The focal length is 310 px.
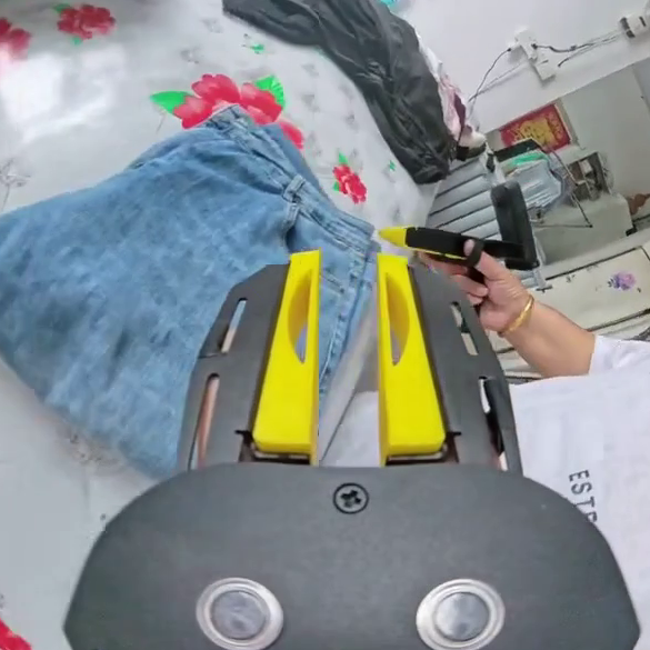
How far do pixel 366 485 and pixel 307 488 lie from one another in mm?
11

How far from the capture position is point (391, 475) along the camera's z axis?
0.056 meters

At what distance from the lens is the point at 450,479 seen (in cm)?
5.3

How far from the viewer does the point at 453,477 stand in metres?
0.054

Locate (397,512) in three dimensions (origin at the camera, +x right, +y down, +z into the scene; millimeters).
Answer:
(12, 34, 51)

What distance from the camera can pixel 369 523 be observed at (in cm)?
5.0

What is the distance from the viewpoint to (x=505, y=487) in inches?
1.99

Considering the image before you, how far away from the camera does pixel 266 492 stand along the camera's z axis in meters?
0.055

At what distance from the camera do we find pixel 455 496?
0.051m

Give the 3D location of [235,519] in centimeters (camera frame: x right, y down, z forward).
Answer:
(-1.7, 3.6, 5.1)

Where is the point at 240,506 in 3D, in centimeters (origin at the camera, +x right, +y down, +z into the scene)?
(-1.6, 3.4, 5.3)

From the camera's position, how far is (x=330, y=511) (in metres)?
0.052

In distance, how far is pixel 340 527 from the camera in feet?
0.164
